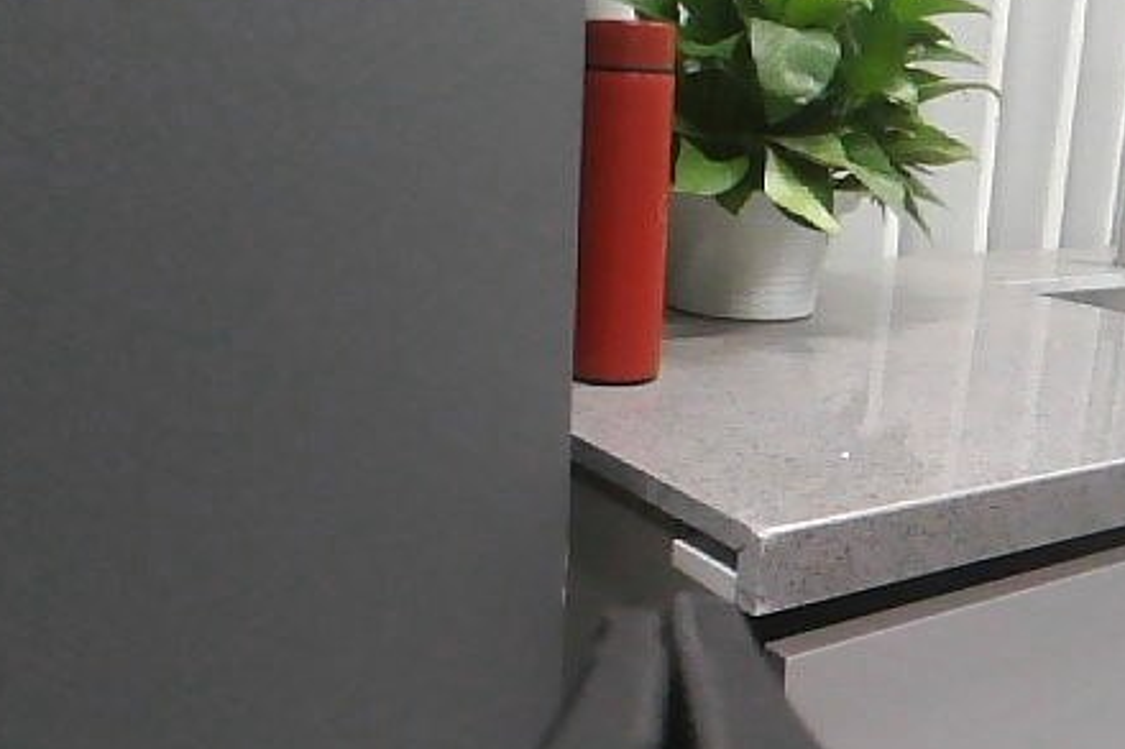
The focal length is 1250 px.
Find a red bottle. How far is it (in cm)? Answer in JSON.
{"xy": [625, 198], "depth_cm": 80.4}
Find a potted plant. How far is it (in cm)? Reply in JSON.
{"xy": [775, 42], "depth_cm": 96.1}
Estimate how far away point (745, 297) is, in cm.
111.0
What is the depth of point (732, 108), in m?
1.01
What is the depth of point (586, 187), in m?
0.81
